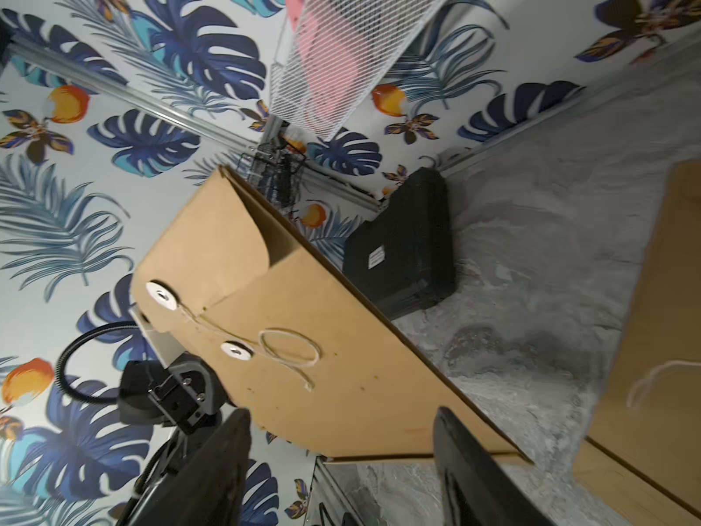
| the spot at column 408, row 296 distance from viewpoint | 57.1cm |
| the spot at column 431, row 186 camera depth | 62.9cm |
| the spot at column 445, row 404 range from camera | 22.7cm |
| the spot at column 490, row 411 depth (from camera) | 44.0cm |
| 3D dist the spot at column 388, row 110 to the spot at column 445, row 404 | 54.9cm |
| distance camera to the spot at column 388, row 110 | 60.8cm |
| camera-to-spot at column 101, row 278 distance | 66.4cm |
